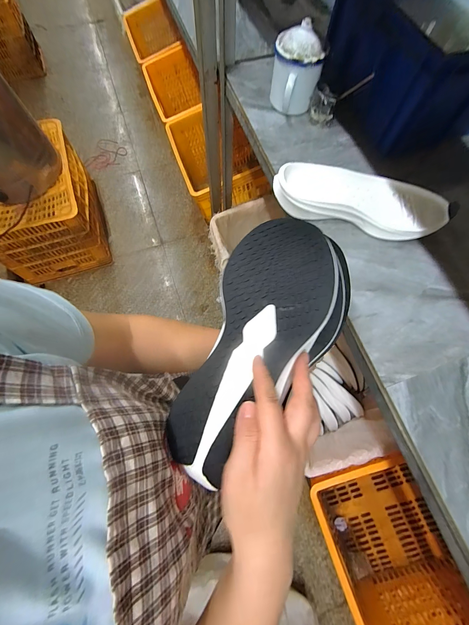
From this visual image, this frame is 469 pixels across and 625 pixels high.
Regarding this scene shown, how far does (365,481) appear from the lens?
3.423ft

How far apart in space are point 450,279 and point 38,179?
1.552 meters

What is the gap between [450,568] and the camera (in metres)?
0.902

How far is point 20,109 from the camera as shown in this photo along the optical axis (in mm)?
1073

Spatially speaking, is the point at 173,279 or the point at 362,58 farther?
the point at 173,279

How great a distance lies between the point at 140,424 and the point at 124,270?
4.857ft

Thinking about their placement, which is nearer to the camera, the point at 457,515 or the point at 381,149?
the point at 457,515

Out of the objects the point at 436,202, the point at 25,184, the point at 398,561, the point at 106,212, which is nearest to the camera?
the point at 436,202

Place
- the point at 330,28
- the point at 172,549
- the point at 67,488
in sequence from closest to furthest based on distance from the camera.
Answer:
the point at 67,488, the point at 172,549, the point at 330,28

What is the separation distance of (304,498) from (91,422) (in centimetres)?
123.5

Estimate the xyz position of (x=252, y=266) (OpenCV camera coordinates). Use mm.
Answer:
(19, -48, 275)

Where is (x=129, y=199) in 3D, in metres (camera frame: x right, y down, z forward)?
(-0.697, -0.751, 1.732)

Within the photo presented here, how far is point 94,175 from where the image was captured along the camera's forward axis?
1806 mm

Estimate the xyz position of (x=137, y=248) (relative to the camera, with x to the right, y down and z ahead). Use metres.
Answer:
(-0.594, -0.391, 1.601)

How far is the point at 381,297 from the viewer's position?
0.439 metres

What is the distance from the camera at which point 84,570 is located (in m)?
0.150

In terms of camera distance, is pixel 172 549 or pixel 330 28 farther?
pixel 330 28

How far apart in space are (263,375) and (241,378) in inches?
2.36

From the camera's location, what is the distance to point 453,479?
0.348 m

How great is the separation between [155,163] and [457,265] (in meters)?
1.891

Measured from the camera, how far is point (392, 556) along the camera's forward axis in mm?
963

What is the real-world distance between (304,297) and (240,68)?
709 millimetres

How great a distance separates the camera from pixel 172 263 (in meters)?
1.546
